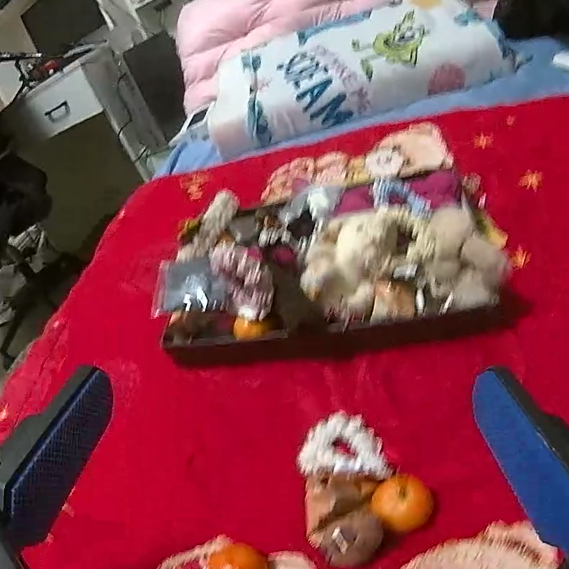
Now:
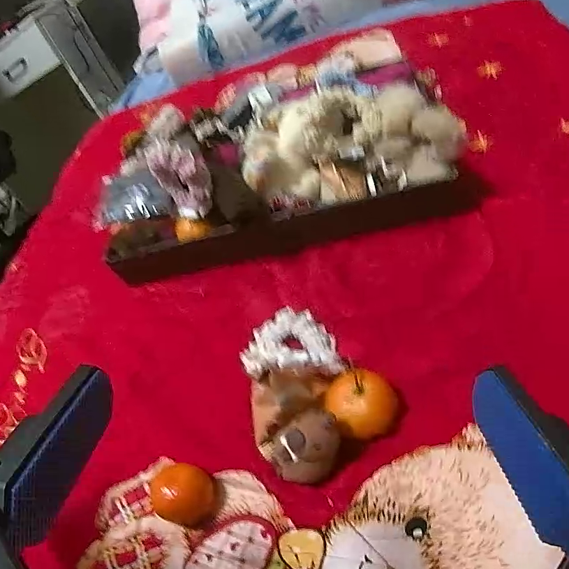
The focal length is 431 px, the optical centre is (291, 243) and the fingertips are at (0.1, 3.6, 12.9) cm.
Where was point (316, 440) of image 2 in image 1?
[364, 536]
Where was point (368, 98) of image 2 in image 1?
[423, 220]
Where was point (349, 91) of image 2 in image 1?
[406, 212]
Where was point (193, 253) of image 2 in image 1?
[247, 348]
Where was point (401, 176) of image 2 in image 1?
[447, 297]
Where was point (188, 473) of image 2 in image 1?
[243, 552]
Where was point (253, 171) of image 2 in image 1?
[313, 283]
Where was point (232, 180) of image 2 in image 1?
[291, 288]
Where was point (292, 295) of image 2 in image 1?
[343, 400]
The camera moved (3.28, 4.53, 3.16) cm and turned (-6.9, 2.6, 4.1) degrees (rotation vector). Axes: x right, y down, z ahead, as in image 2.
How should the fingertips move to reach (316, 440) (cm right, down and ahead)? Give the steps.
In image 1: (364, 536)
Lens distortion: too large to triangulate
Estimated depth ≈ 20.0 cm
Right of the camera ≈ 1.2 cm
Down from the camera ≈ 9.9 cm
Offset = (right, down, depth) - fingertips = (1.2, 9.9, 20.0) - (0.1, 3.6, 12.9) = (1.1, 6.3, 7.1) cm
Between the fingers? no
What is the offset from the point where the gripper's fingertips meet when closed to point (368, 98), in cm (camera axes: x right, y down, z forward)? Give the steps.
In image 1: (423, 220)
Lens distortion: too large to triangulate
Estimated depth ≈ 32.7 cm
Right of the camera ≈ 6.2 cm
Down from the camera ≈ -11.6 cm
Offset = (right, down, depth) - fingertips = (6.2, -11.6, 32.7) - (0.1, 3.6, 12.9) = (6.1, -15.2, 19.8) cm
Between the fingers? no
